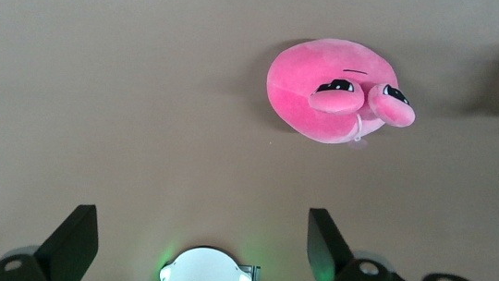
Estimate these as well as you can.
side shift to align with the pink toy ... 139 mm to the right
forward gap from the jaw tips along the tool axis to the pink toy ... 273 mm
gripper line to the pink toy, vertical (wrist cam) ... 46 mm up
